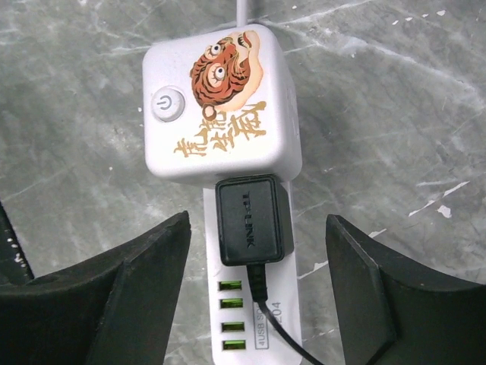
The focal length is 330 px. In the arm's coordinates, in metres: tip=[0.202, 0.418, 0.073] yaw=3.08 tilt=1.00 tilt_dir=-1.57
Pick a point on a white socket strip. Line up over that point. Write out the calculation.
White socket strip: pixel (266, 351)
Going straight down, the gripper lands at: (258, 222)
Gap right in the picture ~ 0.000 m
Gap up in the picture ~ -0.068 m
Picture right, in the arm's axes = (cos(yaw), sin(yaw)) = (cos(3.08), sin(3.08)) = (-0.998, 0.062)
Picture up, in the arm's axes = (-sin(yaw), cos(yaw)) = (-0.062, -0.998)
Move = gap right * picture right + gap up * picture up = 0.000 * (-0.998, 0.062) + (-0.068) * (-0.062, -0.998) = (0.004, 0.068) m
New position = tip + move = (0.202, 0.418) + (0.004, 0.068) = (0.206, 0.486) m
Length of the move = sqrt(0.004**2 + 0.068**2) = 0.068 m
Already lined up (within 0.02 m)? 0.068 >= 0.02, so no
